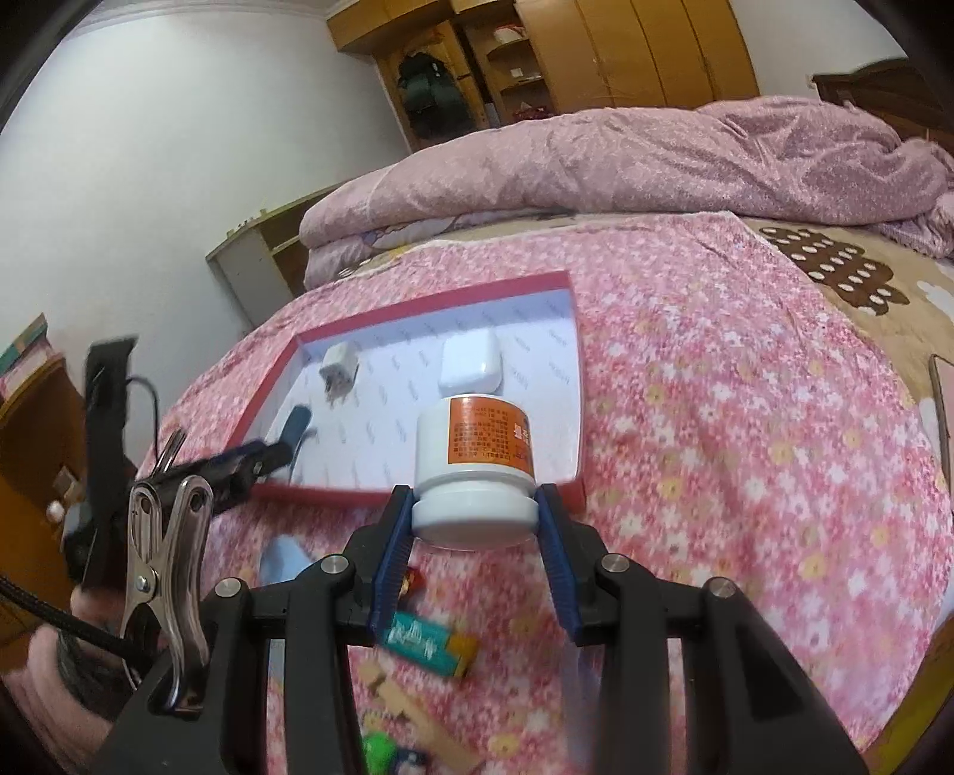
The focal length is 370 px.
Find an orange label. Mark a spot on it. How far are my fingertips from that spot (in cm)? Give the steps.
Where the fingertips would meet: pixel (480, 502), depth ≈ 12.9 cm
Orange label: pixel (488, 428), depth ≈ 11.2 cm
Ahead = object depth − fingertip depth = 11.2 − 12.9 = -1.7 cm
Right of the fingertips ≈ 0.2 cm
Down from the fingertips ≈ -2.8 cm
Distance = √(ahead² + right² + down²) = √((-1.7)² + 0.2² + (-2.8)²) = 3.3 cm
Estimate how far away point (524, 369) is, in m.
0.245
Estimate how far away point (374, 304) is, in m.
0.445
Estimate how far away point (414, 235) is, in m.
0.755
